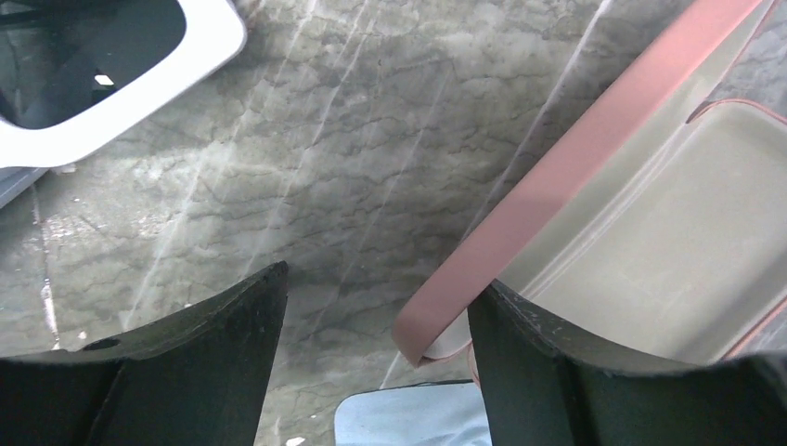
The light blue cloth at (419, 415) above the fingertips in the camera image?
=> No.
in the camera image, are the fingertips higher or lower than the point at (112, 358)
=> The fingertips are higher in the camera image.
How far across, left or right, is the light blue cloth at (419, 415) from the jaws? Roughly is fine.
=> Roughly 2 cm to the right for the light blue cloth at (419, 415).
